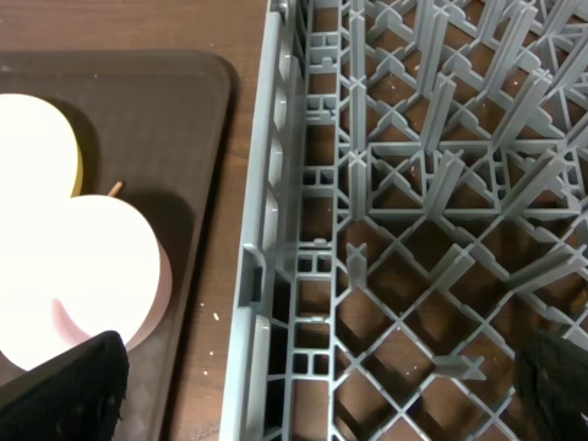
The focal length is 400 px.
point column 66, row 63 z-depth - 394 millimetres.
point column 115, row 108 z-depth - 374 millimetres.
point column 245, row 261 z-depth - 204 millimetres.
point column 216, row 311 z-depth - 296 millimetres.
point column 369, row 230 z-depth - 289 millimetres.
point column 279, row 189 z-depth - 250 millimetres.
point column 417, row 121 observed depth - 315 millimetres.
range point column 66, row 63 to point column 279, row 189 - 288 millimetres.
